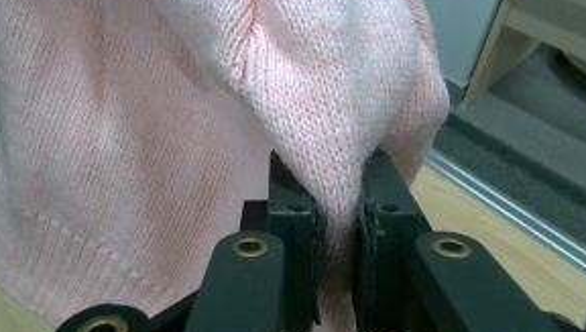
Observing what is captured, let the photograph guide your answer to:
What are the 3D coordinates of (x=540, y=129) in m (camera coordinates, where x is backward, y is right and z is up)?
(-1.481, 0.829, 0.123)

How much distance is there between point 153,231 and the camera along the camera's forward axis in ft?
0.52

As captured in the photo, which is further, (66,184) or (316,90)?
(66,184)

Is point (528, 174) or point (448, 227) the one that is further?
point (528, 174)

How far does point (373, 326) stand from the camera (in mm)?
83

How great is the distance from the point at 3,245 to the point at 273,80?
151 mm

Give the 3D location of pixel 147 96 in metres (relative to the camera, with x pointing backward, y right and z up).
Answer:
(-0.139, -0.046, 0.022)

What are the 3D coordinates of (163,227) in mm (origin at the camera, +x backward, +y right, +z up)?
(-157, -46, -21)

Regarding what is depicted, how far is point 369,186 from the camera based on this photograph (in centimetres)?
8.7

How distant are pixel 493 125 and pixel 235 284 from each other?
5.199 feet

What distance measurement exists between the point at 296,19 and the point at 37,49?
0.12 metres

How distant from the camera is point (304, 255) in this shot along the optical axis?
80 mm

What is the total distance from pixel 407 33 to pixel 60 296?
16.3cm

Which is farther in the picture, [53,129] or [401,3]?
[53,129]

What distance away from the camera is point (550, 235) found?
1.18 meters

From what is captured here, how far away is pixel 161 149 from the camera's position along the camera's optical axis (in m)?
0.14

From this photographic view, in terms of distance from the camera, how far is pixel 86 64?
0.493ft

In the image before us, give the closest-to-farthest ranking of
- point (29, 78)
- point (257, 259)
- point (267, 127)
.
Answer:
point (257, 259)
point (267, 127)
point (29, 78)

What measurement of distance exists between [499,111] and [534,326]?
1.65m

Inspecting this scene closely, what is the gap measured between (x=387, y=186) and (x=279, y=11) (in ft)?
0.13

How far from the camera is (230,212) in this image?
13.7 cm

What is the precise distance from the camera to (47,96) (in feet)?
0.51

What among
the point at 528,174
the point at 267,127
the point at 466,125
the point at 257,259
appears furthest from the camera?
the point at 466,125
